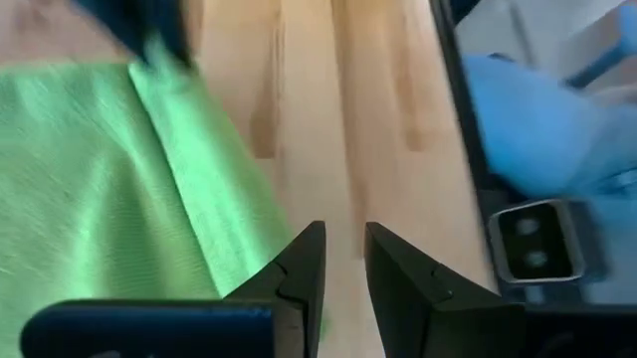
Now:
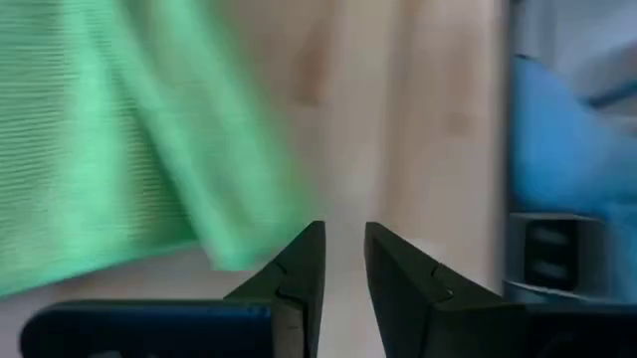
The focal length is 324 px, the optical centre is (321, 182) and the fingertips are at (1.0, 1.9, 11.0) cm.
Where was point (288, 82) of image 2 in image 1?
[245, 142]
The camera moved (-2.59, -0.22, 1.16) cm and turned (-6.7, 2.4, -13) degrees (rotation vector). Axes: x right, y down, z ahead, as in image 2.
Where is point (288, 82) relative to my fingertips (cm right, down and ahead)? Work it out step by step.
In image 1: (245, 142)
Lens distortion: small
Corrected for the turn = (245, 142) rotated by (6.7, -2.4, 13) degrees = (244, 84)
Parallax in x = 244 - 288 = -44 px
Pixels from centre = 244 - 321 = -77 px
Depth = (focal length * move right - pixels from centre * move ahead) / parallax = (324 * (-2.59) - (-77) * 1.16) / (-44) = (-839.16 - (-89.32)) / (-44) = -749.84 / (-44) = 17.0 cm
Right of the camera = (x - centre x) * depth / focal length = (288 - 321) * 17.0 / 324 = -1.7 cm
Down from the camera = (y - centre y) * depth / focal length = (82 - 182) * 17.0 / 324 = -5.2 cm
From the fingertips = (right, down, depth) - fingertips = (-1.7, -5.2, 17.0) - (1.0, 1.9, 11.0) = (-2.7, -7.1, 6.0) cm
Would the fingertips close on that exact spot? no
